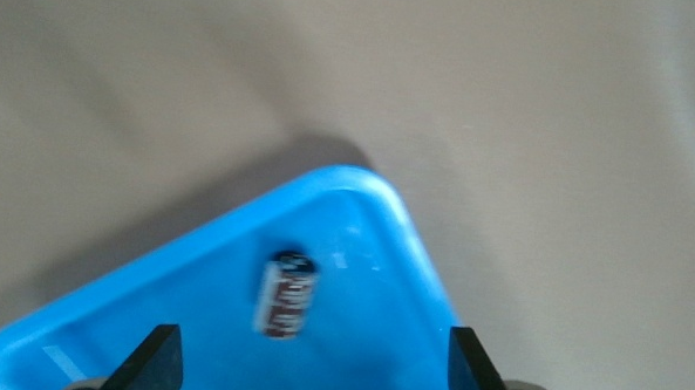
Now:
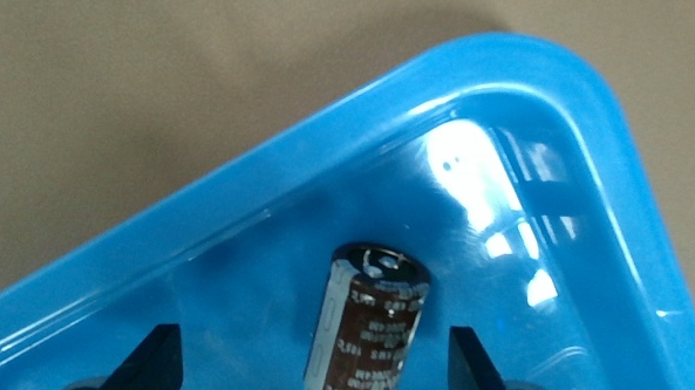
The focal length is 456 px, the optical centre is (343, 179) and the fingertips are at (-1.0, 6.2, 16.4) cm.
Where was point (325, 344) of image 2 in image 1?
[263, 302]
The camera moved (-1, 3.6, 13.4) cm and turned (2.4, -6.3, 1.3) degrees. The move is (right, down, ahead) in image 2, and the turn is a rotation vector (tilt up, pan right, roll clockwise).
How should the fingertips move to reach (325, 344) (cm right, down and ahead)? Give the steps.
Match in image 1: (263, 302)
Lens distortion: small
Without the rotation = (263, 302) rotated by (-2.4, 6.3, -1.3) degrees = (316, 322)
Shift in y = 322 − 344 = -22 px
Pixels from centre = 322 − 179 = 143 px
Depth = (focal length × move down − pixels from centre × move ahead) / shift = (456 × 3.6 − 143 × 13.4) / (-22) = (1641.6 − 1916.2) / (-22) = -274.6 / (-22) = 12.5 cm
Right of the camera = (x − centre x) × depth / focal length = (325 − 343) × 12.5 / 456 = -0.5 cm
Down from the camera = (y − centre y) × depth / focal length = (344 − 179) × 12.5 / 456 = 4.5 cm
From the fingertips = (right, down, depth) − fingertips = (-0.5, 4.5, 12.5) − (-1.0, 6.2, 16.4) = (0.5, -1.7, -3.9) cm
Between the fingers? no
